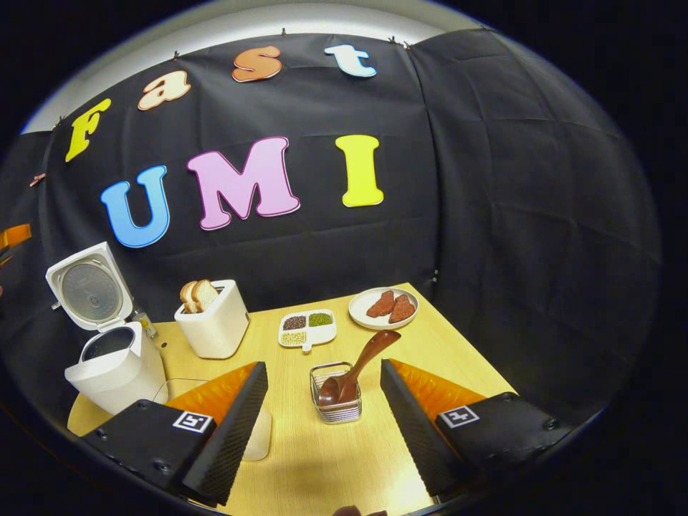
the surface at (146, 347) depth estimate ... 0.34 meters
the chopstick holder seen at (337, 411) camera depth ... 0.29 meters
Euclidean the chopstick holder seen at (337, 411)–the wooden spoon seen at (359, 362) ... 0.11 meters
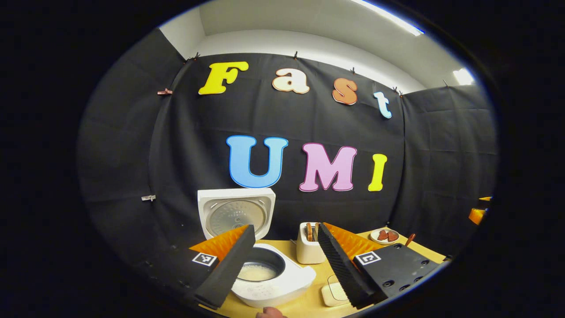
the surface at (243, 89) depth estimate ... 0.72 meters
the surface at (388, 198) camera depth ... 0.87 meters
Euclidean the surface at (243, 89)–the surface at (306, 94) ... 0.39 meters
